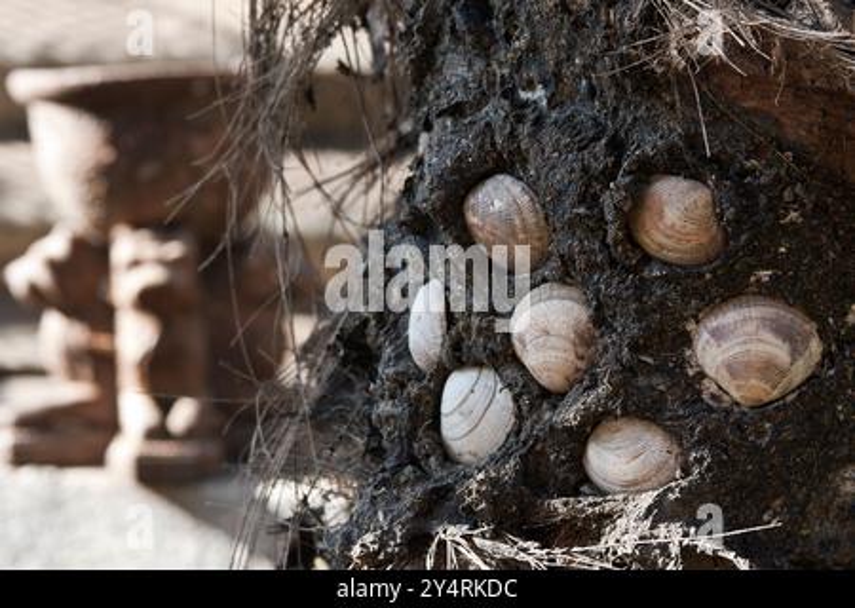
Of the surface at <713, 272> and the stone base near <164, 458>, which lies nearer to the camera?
the surface at <713, 272>
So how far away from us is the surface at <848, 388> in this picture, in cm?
79.5 centimeters
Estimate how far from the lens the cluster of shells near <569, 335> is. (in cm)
81.5 centimeters
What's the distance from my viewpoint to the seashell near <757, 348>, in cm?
78.4 centimeters
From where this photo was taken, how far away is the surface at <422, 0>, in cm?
88.1 centimeters
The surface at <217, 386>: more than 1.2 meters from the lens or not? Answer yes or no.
yes
